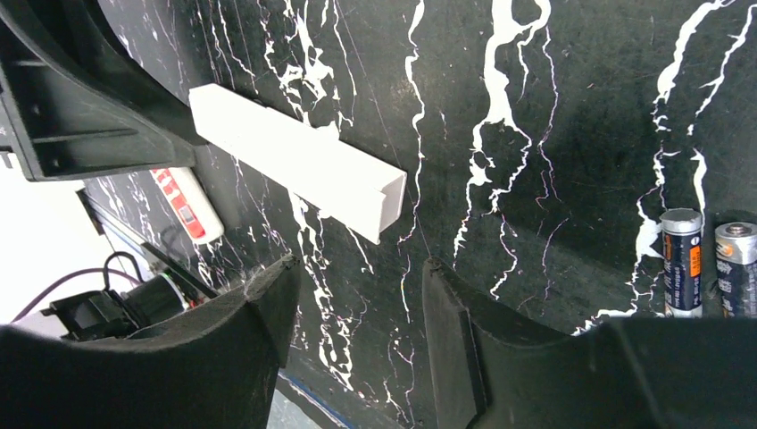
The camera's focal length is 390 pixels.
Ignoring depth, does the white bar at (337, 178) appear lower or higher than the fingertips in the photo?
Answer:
higher
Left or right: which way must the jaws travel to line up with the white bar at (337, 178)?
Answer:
left
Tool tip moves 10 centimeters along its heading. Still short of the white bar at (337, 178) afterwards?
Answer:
nope
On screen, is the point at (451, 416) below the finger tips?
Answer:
yep
